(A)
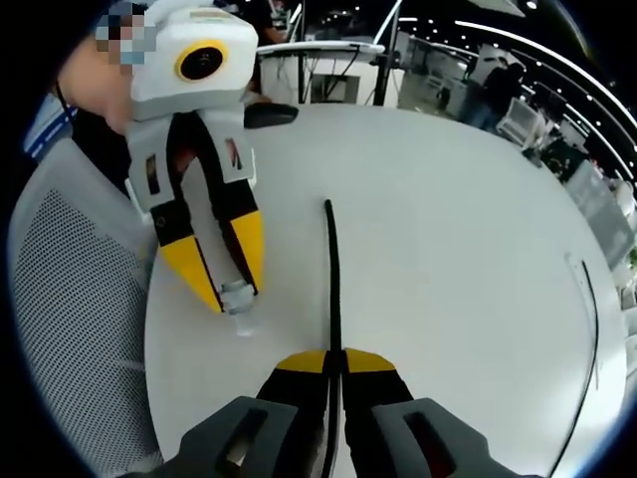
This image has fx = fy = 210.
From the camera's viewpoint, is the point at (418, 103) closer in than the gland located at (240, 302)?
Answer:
Nope.
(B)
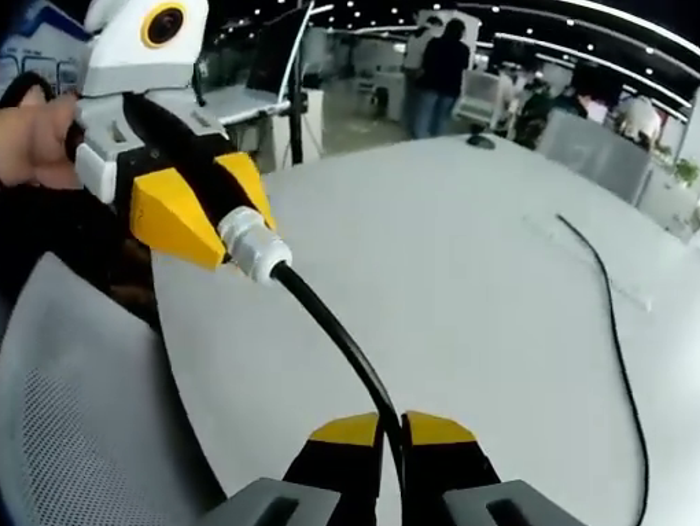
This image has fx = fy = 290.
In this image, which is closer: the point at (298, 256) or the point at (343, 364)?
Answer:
The point at (343, 364).
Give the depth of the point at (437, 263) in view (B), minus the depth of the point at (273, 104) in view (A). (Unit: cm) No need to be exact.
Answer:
9 centimetres.
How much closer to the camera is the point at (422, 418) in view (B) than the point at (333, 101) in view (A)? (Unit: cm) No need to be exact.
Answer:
181 centimetres.
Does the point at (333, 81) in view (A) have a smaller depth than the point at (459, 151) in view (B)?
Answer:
Nope.
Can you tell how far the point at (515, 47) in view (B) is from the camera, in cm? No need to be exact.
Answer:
244 centimetres.
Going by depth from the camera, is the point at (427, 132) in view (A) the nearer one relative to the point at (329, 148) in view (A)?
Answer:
Nope.
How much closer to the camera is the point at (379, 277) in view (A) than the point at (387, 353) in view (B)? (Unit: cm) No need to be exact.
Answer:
12 centimetres.
